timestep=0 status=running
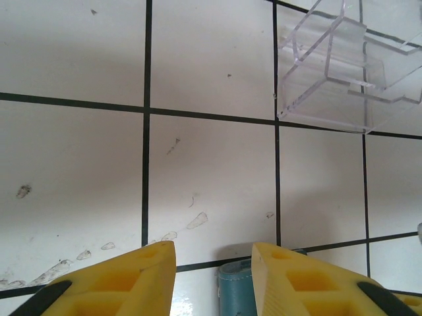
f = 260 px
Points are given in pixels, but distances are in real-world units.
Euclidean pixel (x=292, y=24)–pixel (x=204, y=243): 19 cm
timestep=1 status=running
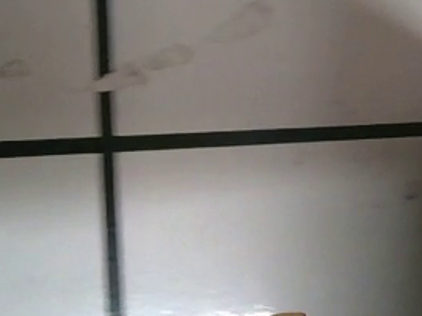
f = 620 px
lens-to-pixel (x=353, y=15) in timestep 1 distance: 16 cm
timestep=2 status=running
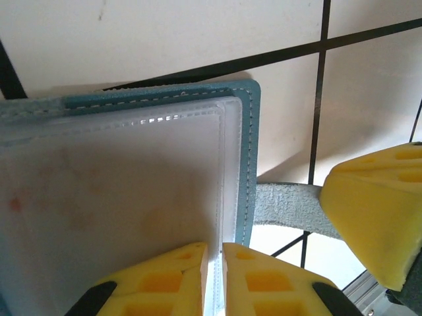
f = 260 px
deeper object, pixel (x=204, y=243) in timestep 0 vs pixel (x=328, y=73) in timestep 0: pixel (x=328, y=73) in timestep 0
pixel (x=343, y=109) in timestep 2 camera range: 12 cm
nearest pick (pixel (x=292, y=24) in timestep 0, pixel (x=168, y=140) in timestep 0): pixel (x=168, y=140) in timestep 0
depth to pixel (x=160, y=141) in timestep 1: 16 cm
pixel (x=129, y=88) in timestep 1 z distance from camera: 16 cm
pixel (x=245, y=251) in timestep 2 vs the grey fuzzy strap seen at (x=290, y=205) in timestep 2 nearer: pixel (x=245, y=251) in timestep 2
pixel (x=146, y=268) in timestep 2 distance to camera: 7 cm
